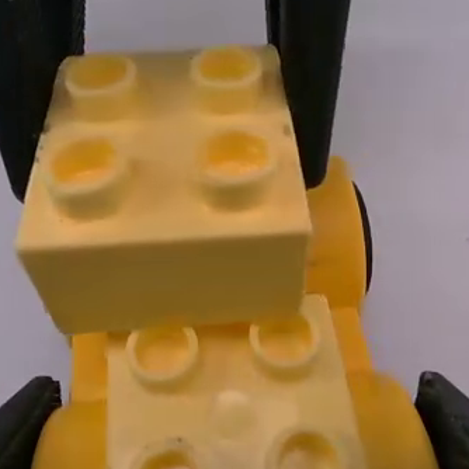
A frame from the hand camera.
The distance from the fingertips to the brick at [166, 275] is 40 millimeters.
